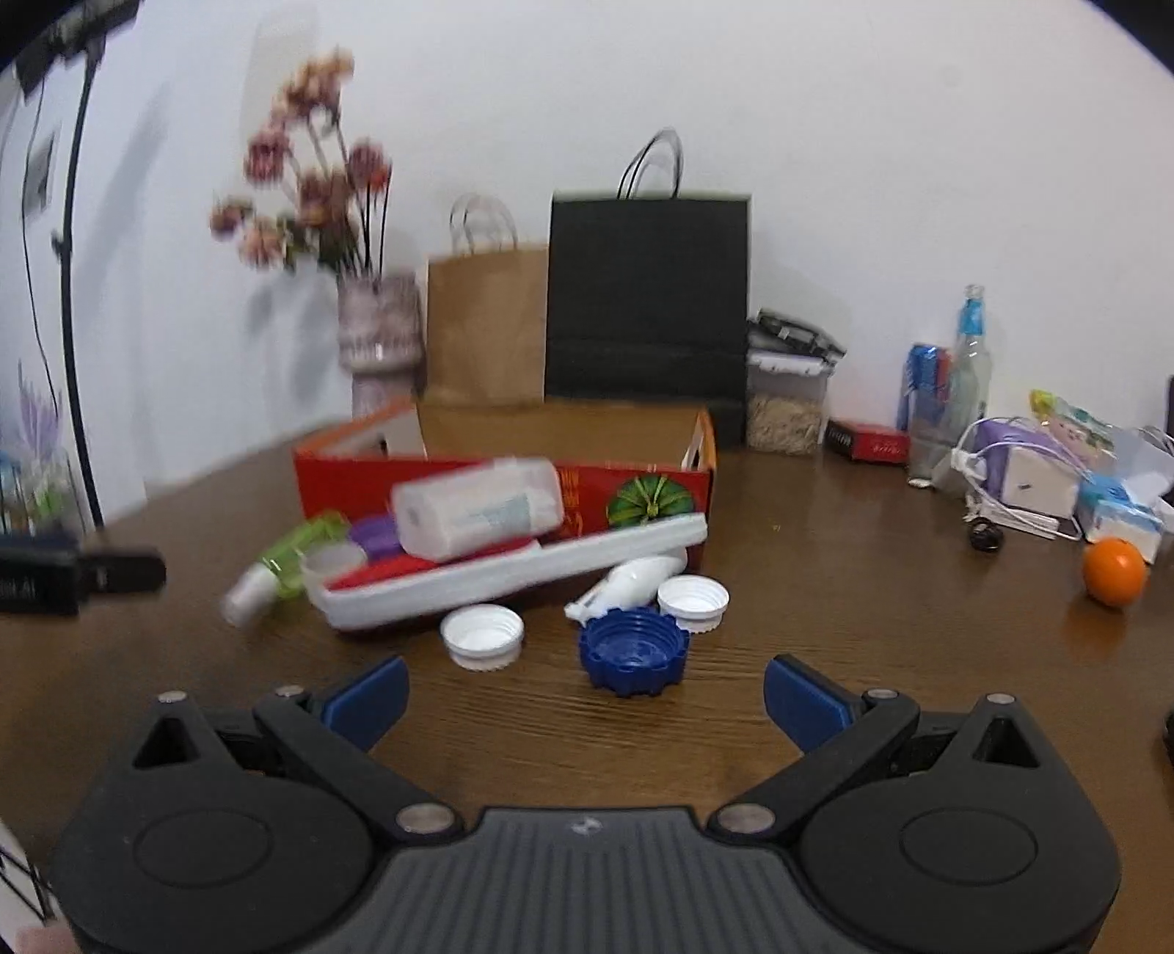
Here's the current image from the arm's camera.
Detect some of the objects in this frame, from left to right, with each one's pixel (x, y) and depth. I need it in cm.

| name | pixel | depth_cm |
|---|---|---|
| white plastic cap | [258, 588] | 28.9 |
| green plastic bottle | [276, 574] | 30.5 |
| blue plastic cap | [362, 712] | 10.0 |
| flower vase | [381, 346] | 71.6 |
| white plastic cap | [485, 637] | 26.9 |
| brown paper bag | [486, 332] | 72.1 |
| white plastic tray | [490, 578] | 29.1 |
| red cardboard box | [604, 455] | 58.1 |
| blue plastic cap | [644, 650] | 25.9 |
| black paper bag | [647, 300] | 62.0 |
| white plastic cap | [698, 604] | 29.9 |
| blue plastic cap | [810, 709] | 10.5 |
| red cardboard box | [856, 441] | 62.3 |

